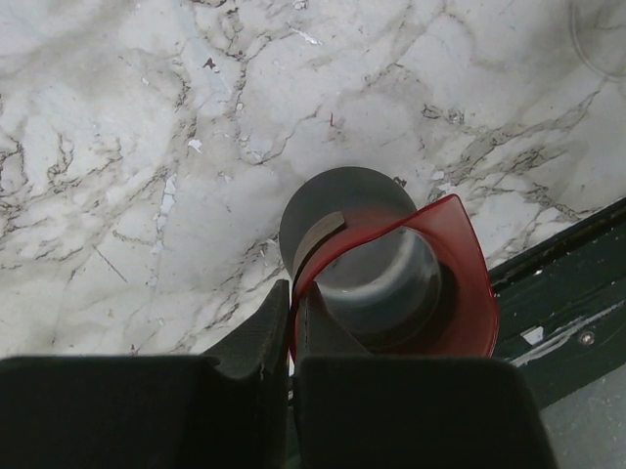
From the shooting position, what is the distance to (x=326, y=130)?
0.240 metres

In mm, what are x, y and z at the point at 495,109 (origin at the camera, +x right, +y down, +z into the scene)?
(117, -84, 248)

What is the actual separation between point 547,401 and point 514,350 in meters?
0.063

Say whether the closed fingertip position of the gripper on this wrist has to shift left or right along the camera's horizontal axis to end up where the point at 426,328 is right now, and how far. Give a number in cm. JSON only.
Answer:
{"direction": "right", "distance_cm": 5.5}

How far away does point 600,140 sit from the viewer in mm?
263

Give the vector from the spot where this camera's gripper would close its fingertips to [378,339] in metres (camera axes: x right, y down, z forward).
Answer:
(0.035, 0.027, 0.026)

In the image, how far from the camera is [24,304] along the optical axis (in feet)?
0.818

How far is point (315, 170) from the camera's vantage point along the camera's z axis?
24.6 cm

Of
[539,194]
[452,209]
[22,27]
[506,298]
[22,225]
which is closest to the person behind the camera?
[452,209]

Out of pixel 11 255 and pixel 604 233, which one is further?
pixel 604 233

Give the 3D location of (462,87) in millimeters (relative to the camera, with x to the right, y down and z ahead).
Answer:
(92, -96, 241)

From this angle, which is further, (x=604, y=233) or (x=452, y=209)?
(x=604, y=233)

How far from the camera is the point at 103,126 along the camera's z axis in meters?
0.224

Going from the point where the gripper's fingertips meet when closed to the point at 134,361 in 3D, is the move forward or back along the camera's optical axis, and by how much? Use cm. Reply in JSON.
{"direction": "back", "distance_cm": 11.6}

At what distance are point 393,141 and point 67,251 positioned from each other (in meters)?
0.221

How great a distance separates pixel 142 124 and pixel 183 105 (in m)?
0.027

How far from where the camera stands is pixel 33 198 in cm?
23.1

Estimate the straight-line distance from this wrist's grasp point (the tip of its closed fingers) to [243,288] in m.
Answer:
0.124

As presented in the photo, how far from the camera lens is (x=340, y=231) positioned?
148mm

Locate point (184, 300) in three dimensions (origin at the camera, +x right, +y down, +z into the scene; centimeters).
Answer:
(-9.0, 4.2, 26.1)

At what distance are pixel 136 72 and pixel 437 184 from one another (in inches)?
7.80

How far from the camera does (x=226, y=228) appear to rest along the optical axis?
250 millimetres

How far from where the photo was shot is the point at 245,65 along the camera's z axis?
223 millimetres

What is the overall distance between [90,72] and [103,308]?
0.485ft

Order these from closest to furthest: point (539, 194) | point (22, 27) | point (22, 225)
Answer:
point (22, 27) < point (22, 225) < point (539, 194)

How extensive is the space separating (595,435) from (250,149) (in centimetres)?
38.5

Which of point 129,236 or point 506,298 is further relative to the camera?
point 506,298
